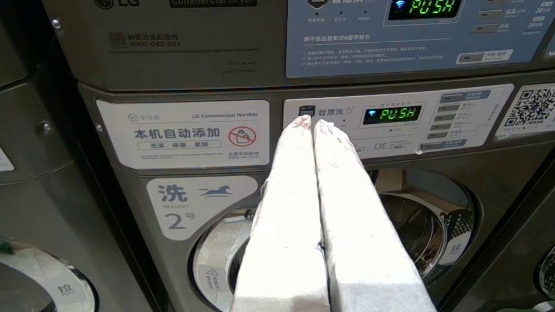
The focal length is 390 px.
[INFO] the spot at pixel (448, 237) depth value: 728 mm
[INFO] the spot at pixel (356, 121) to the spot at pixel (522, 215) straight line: 495 mm
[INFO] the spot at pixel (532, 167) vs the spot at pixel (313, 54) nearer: The spot at pixel (313, 54)
